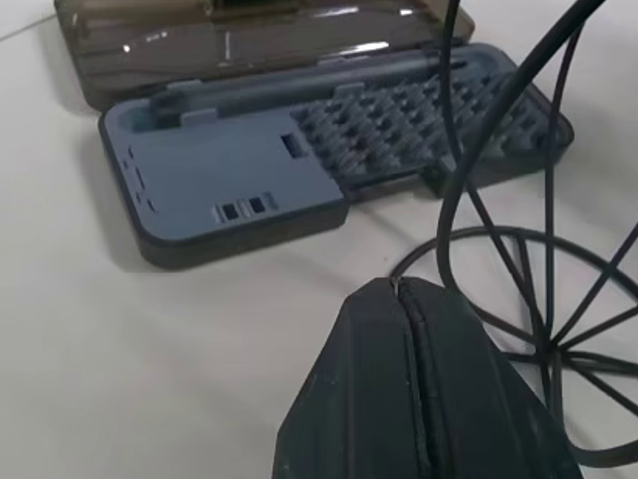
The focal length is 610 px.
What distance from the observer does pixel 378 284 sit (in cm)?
9.1

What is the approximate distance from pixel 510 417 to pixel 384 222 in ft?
0.609

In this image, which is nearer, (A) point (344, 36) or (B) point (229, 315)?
(B) point (229, 315)

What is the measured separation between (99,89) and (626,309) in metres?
0.230

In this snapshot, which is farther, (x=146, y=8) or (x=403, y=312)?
(x=146, y=8)

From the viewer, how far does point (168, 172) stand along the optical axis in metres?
0.227

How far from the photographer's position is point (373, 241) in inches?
9.49

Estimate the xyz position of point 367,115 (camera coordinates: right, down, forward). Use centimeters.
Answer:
(2.1, -5.3, 26.3)

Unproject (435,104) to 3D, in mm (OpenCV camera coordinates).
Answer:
(52, -60, 274)

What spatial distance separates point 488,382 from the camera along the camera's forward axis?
0.068m

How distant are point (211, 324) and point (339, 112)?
0.358ft

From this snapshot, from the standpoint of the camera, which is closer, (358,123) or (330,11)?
(358,123)

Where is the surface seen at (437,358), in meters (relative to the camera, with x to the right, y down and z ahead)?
(0.014, 0.014, 0.070)

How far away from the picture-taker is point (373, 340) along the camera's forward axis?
0.073 m

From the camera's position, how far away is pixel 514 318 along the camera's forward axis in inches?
8.88

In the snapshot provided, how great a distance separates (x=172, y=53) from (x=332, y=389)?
24.9 centimetres

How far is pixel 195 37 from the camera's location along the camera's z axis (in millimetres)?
296

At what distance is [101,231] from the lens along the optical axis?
225 millimetres

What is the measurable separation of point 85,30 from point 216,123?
0.293 feet

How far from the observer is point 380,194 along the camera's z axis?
253 mm

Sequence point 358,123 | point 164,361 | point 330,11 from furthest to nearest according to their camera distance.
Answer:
1. point 330,11
2. point 358,123
3. point 164,361

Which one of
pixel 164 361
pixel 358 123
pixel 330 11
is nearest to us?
pixel 164 361

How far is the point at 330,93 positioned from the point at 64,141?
0.112m
